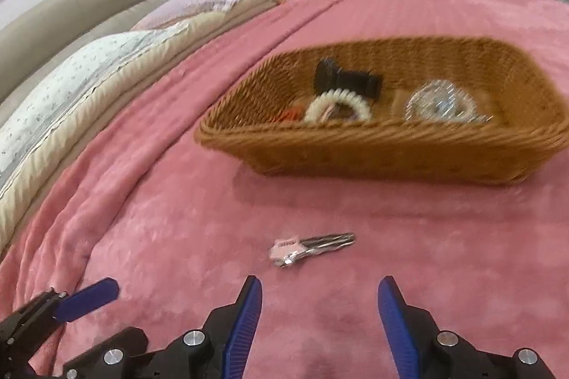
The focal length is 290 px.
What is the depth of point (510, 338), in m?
0.113
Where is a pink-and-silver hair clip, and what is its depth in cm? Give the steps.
Pixel: (309, 249)
Endpoints: (269, 255), (353, 242)
Span in the image = √((353 − 269)² + (255 − 242)²) = 85 px
Actual span ≈ 5.5 cm
Depth = focal length × actual span ÷ span in the image = 290 × 5.5 ÷ 85 = 18.8 cm
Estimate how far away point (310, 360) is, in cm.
13.7
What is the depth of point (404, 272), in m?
0.157
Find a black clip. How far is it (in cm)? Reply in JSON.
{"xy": [346, 80], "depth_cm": 22.0}
